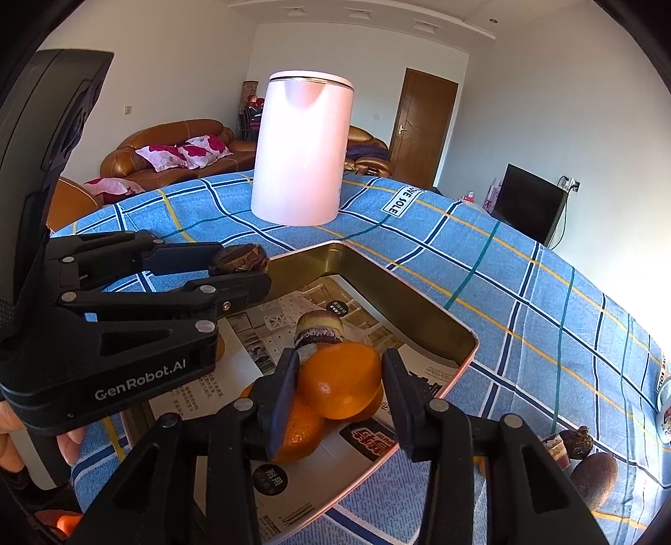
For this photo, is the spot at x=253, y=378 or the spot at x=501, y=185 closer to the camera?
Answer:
spot at x=253, y=378
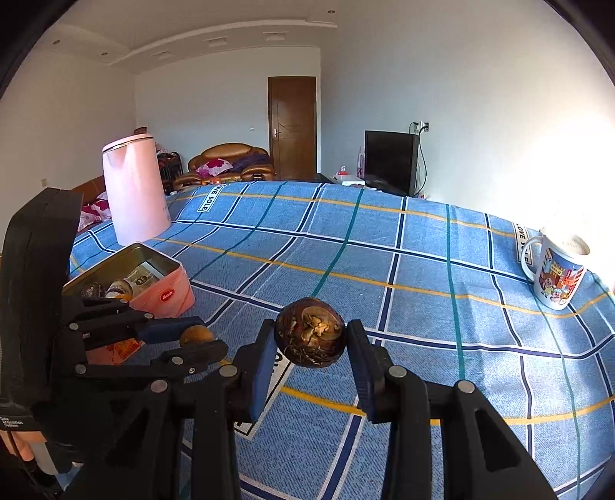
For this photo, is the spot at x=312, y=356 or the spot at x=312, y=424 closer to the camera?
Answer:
spot at x=312, y=356
